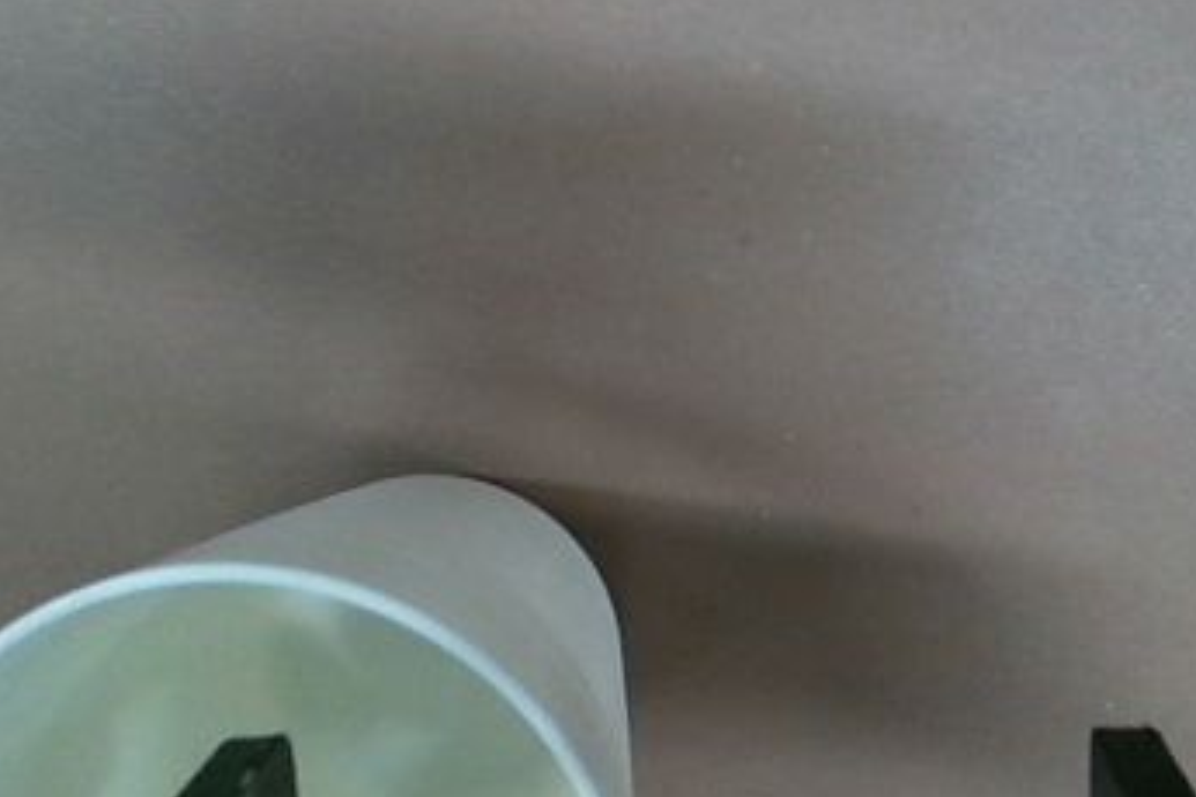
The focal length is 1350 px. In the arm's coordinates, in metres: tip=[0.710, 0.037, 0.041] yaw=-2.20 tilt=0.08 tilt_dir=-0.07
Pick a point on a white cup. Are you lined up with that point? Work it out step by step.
White cup: at (414, 622)
Where the gripper would land: (692, 750)
Offset right in the picture ≈ -0.021 m
Offset up in the picture ≈ 0.028 m
Picture right, in the arm's axes = (cos(yaw), sin(yaw)) = (cos(-2.20), sin(-2.20)) = (-0.589, -0.808)
Picture up, in the arm's axes = (-sin(yaw), cos(yaw)) = (0.808, -0.589)
Move = offset right * picture right + offset up * picture up = -0.021 * (-0.589, -0.808) + 0.028 * (0.808, -0.589) = (0.035, 0.000) m
Goal = tip + move = (0.710, 0.037) + (0.035, 0.000) = (0.745, 0.037) m
Length of the move = sqrt(0.035^2 + 0.000^2) = 0.035 m
Lined up (within 0.02 m)? 0.035 >= 0.02, so no
